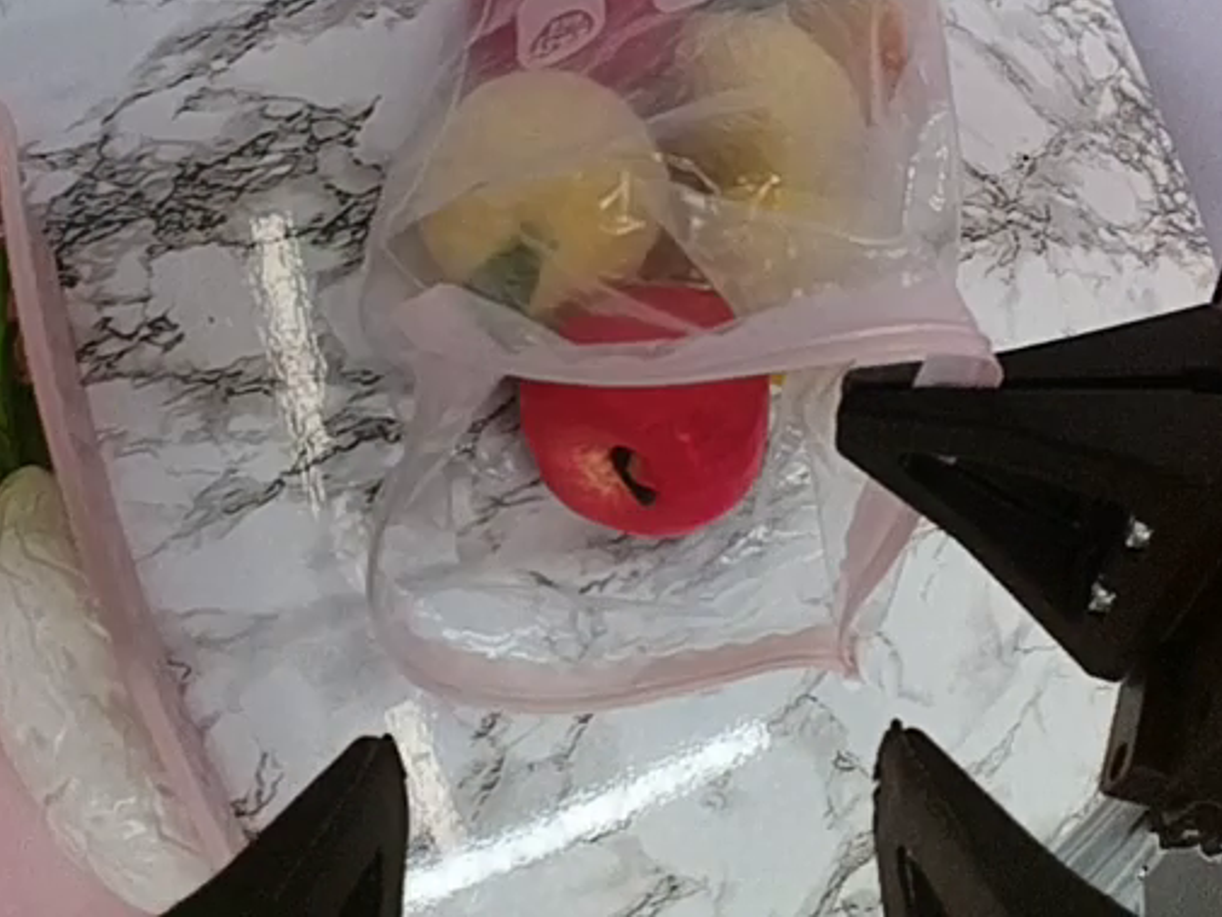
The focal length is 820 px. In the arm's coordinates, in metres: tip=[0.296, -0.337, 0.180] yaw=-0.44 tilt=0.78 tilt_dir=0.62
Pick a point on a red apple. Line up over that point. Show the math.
Red apple: pixel (644, 446)
Going straight down, the gripper lands at: (413, 644)
Error right in the picture ≈ 0.055 m
Error up in the picture ≈ 0.058 m
Picture right, in the arm's axes = (cos(yaw), sin(yaw)) = (cos(-0.44), sin(-0.44)) = (0.905, -0.426)
Picture up, in the arm's axes = (-sin(yaw), cos(yaw)) = (0.426, 0.905)
Move = error right × picture right + error up × picture up = 0.055 × (0.905, -0.426) + 0.058 × (0.426, 0.905) = (0.074, 0.029) m
Target = tip + move = (0.296, -0.337) + (0.074, 0.029) = (0.370, -0.308) m
Length of the move = √(0.074² + 0.029²) = 0.079 m
Lined up already (within 0.02 m)? 0.079 ≥ 0.02, so no
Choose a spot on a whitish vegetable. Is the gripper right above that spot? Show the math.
Whitish vegetable: pixel (49, 676)
Going straight down, the gripper lands at: (413, 644)
Error right in the picture ≈ -0.103 m
Error up in the picture ≈ -0.007 m
Picture right, in the arm's axes = (cos(yaw), sin(yaw)) = (cos(-0.44), sin(-0.44)) = (0.905, -0.426)
Picture up, in the arm's axes = (-sin(yaw), cos(yaw)) = (0.426, 0.905)
Move = error right × picture right + error up × picture up = -0.103 × (0.905, -0.426) + (-0.007) × (0.426, 0.905) = (-0.096, 0.038) m
Target = tip + move = (0.296, -0.337) + (-0.096, 0.038) = (0.200, -0.299) m
Length of the move = √((-0.096)² + 0.038²) = 0.103 m
Lined up (within 0.02 m)? 0.103 ≥ 0.02, so no
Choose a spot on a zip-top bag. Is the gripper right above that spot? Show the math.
Zip-top bag: pixel (644, 603)
Going straight down, the gripper lands at: (413, 644)
Error right in the picture ≈ 0.083 m
Error up in the picture ≈ 0.010 m
Picture right, in the arm's axes = (cos(yaw), sin(yaw)) = (cos(-0.44), sin(-0.44)) = (0.905, -0.426)
Picture up, in the arm's axes = (-sin(yaw), cos(yaw)) = (0.426, 0.905)
Move = error right × picture right + error up × picture up = 0.083 × (0.905, -0.426) + 0.010 × (0.426, 0.905) = (0.079, -0.026) m
Target = tip + move = (0.296, -0.337) + (0.079, -0.026) = (0.375, -0.363) m
Length of the move = √(0.079² + (-0.026)²) = 0.083 m
Lined up (within 0.02 m)? 0.083 ≥ 0.02, so no
